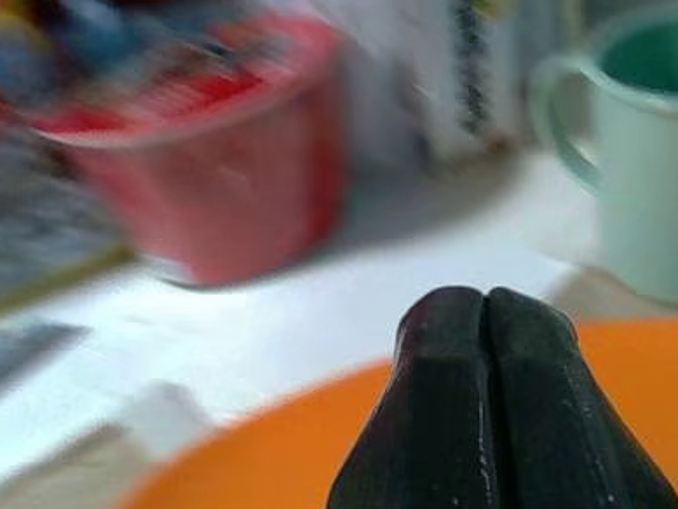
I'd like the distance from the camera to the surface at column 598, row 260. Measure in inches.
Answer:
10.7 inches
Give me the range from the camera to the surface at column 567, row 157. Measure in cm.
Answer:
28.9 centimeters
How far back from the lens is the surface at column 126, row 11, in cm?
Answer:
36.5 centimeters
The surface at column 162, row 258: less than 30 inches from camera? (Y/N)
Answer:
Y
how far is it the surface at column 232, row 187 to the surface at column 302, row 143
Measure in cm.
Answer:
3.5 centimeters
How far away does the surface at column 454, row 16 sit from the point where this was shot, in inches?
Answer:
11.9 inches
